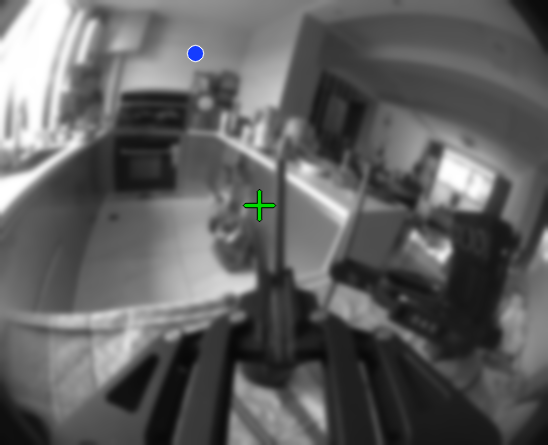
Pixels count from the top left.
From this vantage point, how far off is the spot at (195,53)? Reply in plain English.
Relative to the camera, the spot at (195,53) sits at a depth of 6.3 feet.

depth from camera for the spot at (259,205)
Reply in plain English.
Measured from the camera, the spot at (259,205) is 4.6 feet away.

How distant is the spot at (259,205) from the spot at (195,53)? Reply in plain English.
The 3D distance between the spot at (195,53) and the spot at (259,205) comes to 7.5 feet.

